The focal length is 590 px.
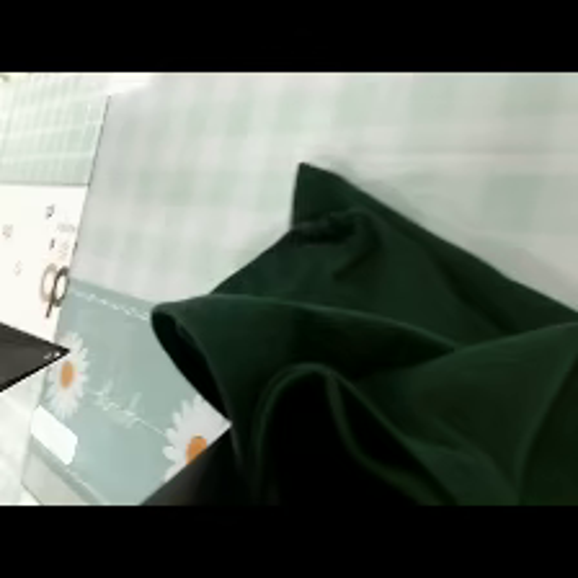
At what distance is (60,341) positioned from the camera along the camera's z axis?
2.826 ft

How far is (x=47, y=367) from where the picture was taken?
0.880 meters

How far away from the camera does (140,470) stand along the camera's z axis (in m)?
0.666

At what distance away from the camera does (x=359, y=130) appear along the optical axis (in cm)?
50.5

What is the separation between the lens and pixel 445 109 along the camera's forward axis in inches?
17.60

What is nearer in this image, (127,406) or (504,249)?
(504,249)

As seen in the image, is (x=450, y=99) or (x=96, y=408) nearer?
(x=450, y=99)

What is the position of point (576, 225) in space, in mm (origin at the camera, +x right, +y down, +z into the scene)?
(201, -59, 366)

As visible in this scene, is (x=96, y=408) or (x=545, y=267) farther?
(x=96, y=408)

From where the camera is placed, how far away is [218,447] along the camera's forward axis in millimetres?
165

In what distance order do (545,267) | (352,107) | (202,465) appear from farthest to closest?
1. (352,107)
2. (545,267)
3. (202,465)

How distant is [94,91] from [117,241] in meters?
0.290

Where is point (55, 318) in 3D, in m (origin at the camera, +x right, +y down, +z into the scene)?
(-0.293, -0.004, 0.885)

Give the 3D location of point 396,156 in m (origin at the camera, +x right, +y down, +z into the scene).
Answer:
(0.116, -0.132, 0.473)

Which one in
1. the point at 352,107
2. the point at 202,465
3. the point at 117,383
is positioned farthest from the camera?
the point at 117,383

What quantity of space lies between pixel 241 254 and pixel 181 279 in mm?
97

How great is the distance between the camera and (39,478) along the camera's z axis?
0.837 meters

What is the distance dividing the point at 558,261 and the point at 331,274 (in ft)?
0.537

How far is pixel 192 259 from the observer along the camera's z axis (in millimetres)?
651

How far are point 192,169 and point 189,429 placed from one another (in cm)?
29.6

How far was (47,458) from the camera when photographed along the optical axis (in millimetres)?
831

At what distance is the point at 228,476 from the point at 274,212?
443 mm

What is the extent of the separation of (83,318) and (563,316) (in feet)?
2.041
